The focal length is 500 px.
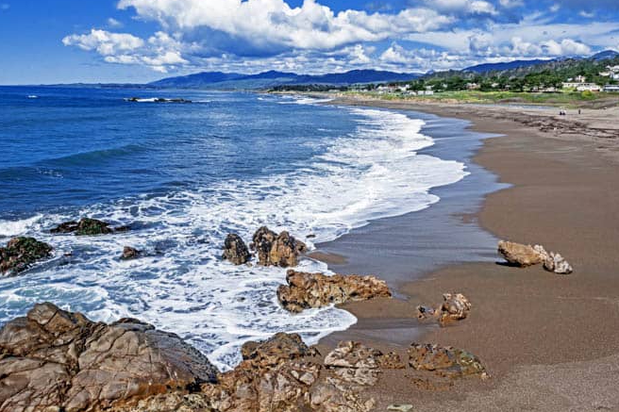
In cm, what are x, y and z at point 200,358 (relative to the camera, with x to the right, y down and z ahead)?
(-159, 223, 727)

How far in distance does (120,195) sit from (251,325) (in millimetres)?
13265

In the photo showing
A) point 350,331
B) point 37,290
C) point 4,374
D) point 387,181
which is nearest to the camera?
point 4,374

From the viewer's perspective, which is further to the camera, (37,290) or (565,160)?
(565,160)

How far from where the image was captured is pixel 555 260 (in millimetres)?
11404

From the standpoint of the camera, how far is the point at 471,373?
727 cm

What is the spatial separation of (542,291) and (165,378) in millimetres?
7755

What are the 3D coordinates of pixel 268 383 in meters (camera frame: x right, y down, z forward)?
(-0.55, 2.36, 6.64)

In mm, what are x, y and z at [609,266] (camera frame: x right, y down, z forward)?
(6941, 1401, 11783)

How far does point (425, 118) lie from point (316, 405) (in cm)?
6446

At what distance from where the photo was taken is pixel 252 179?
965 inches

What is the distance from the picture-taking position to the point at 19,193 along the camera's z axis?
1981 cm

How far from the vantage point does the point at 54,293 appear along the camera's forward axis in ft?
35.0

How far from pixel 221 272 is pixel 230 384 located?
18.1 feet

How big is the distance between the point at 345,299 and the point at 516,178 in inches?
621

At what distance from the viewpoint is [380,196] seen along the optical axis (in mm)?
20250

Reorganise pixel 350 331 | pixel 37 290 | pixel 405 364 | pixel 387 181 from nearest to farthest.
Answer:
pixel 405 364, pixel 350 331, pixel 37 290, pixel 387 181

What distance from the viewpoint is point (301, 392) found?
6620mm

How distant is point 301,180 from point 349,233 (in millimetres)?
9458

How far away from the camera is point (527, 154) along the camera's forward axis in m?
30.1

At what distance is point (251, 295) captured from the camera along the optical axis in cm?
1070

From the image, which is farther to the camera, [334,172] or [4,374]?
[334,172]

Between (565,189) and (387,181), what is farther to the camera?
(387,181)
